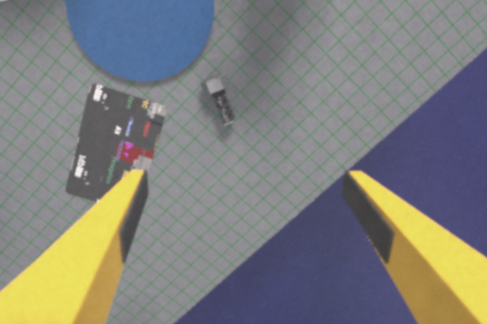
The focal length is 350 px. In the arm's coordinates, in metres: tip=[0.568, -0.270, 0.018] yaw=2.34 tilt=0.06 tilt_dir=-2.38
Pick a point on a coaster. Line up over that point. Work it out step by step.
Coaster: at (140, 3)
Where the gripper would land: (231, 107)
Offset right in the picture ≈ -0.058 m
Offset up in the picture ≈ 0.068 m
Picture right, in the arm's axes = (cos(yaw), sin(yaw)) = (cos(2.34), sin(2.34)) = (-0.696, 0.718)
Picture up, in the arm's axes = (-sin(yaw), cos(yaw)) = (-0.718, -0.696)
Move = offset right * picture right + offset up * picture up = -0.058 * (-0.696, 0.718) + 0.068 * (-0.718, -0.696) = (-0.008, -0.089) m
Goal = tip + move = (0.568, -0.270) + (-0.008, -0.089) = (0.560, -0.359) m
Distance to move = sqrt((-0.008)^2 + (-0.089)^2) = 0.089 m
Lined up before moving (within 0.02 m)? 0.089 >= 0.02, so no
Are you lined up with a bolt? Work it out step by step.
Bolt: at (219, 96)
Where the gripper would land: (231, 107)
Offset right in the picture ≈ -0.009 m
Offset up in the picture ≈ 0.010 m
Picture right, in the arm's axes = (cos(yaw), sin(yaw)) = (cos(2.34), sin(2.34)) = (-0.696, 0.718)
Picture up, in the arm's axes = (-sin(yaw), cos(yaw)) = (-0.718, -0.696)
Move = offset right * picture right + offset up * picture up = -0.009 * (-0.696, 0.718) + 0.010 * (-0.718, -0.696) = (-0.001, -0.013) m
Goal = tip + move = (0.568, -0.270) + (-0.001, -0.013) = (0.567, -0.283) m
Distance to move = sqrt((-0.001)^2 + (-0.013)^2) = 0.013 m
Lined up (within 0.02 m)? 0.013 < 0.02, so yes
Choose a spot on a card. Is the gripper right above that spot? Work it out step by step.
Card: at (113, 141)
Where the gripper would land: (231, 107)
Offset right in the picture ≈ -0.082 m
Offset up in the picture ≈ -0.025 m
Picture right, in the arm's axes = (cos(yaw), sin(yaw)) = (cos(2.34), sin(2.34)) = (-0.696, 0.718)
Picture up, in the arm's axes = (-sin(yaw), cos(yaw)) = (-0.718, -0.696)
Move = offset right * picture right + offset up * picture up = -0.082 * (-0.696, 0.718) + (-0.025) * (-0.718, -0.696) = (0.075, -0.041) m
Goal = tip + move = (0.568, -0.270) + (0.075, -0.041) = (0.643, -0.311) m
Distance to move = sqrt(0.075^2 + (-0.041)^2) = 0.085 m
Lined up (within 0.02 m)? 0.085 >= 0.02, so no
